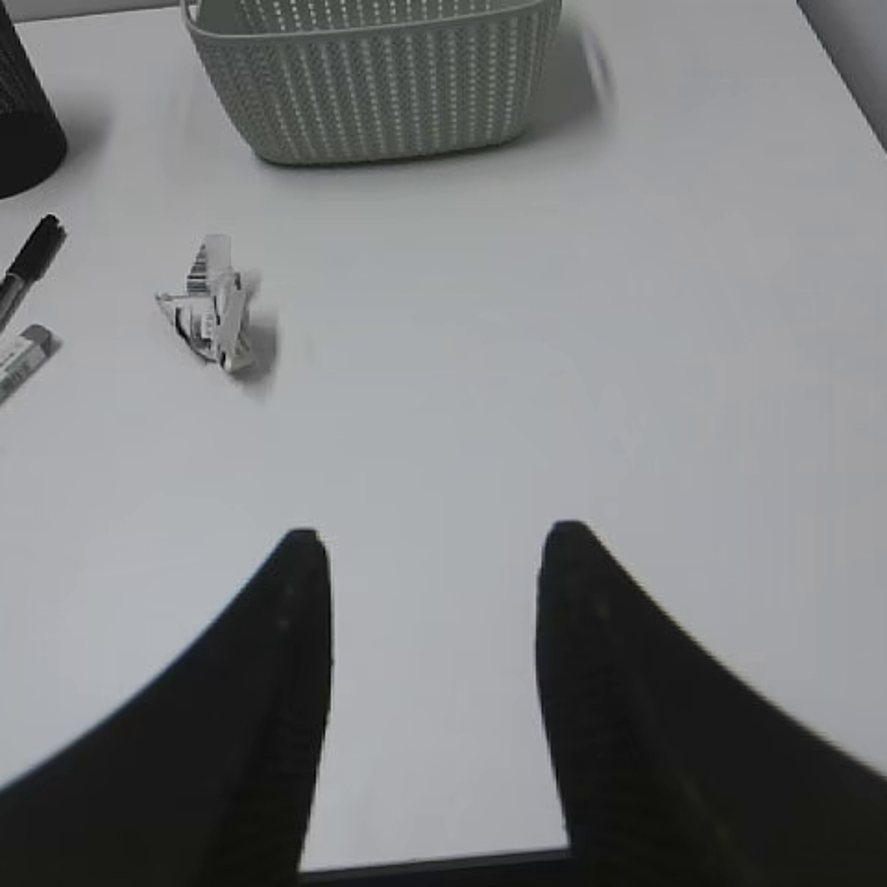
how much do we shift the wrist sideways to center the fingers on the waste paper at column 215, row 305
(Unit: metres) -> left 0.097
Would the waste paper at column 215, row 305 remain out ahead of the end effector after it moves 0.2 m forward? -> Yes
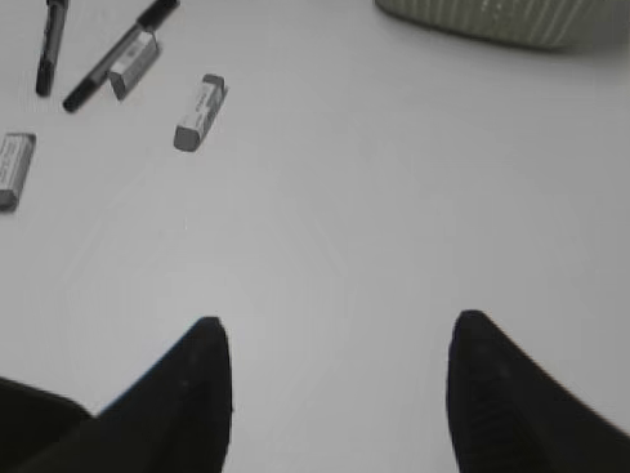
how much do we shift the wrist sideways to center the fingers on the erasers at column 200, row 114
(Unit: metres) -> left 0.088
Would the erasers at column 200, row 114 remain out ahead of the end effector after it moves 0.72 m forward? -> No
